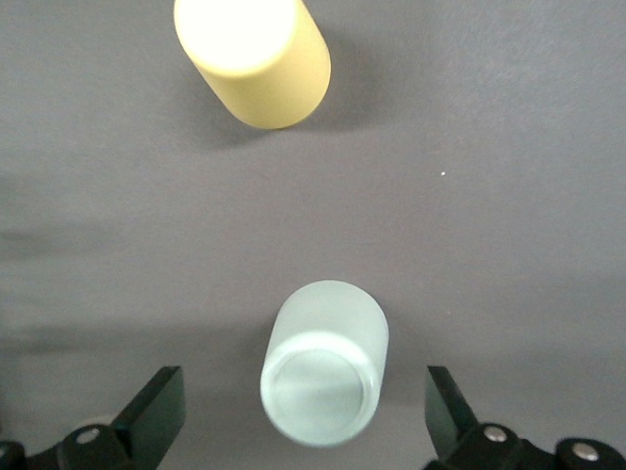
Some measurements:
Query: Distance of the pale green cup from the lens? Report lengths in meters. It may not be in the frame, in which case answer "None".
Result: About 0.187 m
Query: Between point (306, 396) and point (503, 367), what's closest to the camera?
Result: Point (306, 396)
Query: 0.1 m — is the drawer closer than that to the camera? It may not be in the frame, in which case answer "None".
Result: None
